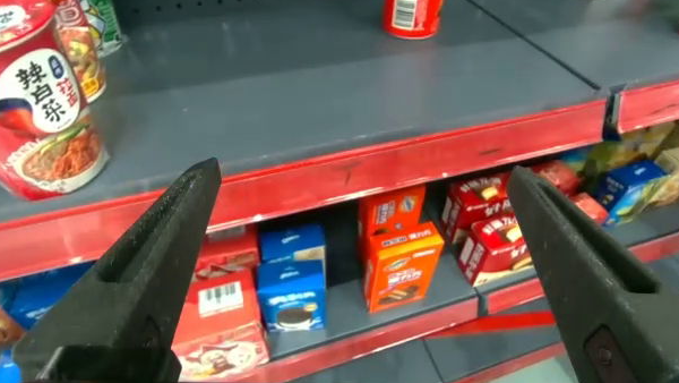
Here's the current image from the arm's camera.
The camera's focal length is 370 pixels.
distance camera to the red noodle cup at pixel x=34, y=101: 8.7 in
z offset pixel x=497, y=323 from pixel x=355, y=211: 9.8 in
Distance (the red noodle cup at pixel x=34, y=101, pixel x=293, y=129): 6.8 in
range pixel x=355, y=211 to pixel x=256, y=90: 18.1 in
